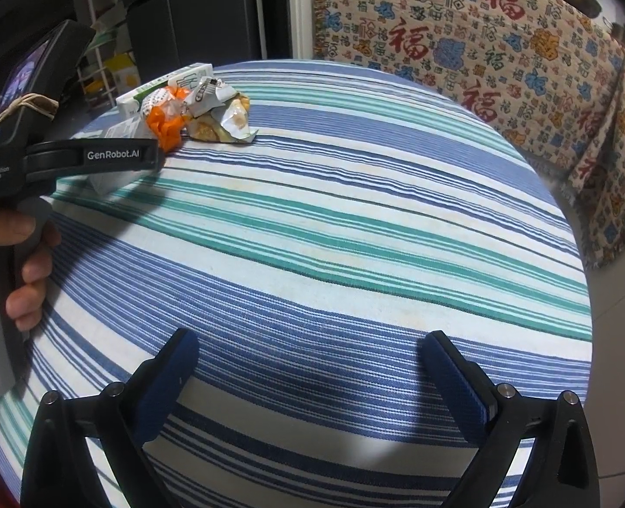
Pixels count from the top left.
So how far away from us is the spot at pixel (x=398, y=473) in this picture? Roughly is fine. Roughly 8 cm.
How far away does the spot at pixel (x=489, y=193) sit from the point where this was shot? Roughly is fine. Its depth is about 18 cm.
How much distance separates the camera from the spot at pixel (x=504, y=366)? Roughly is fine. It's roughly 10 cm from the lens.
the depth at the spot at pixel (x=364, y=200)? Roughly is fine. About 17 cm from the camera.
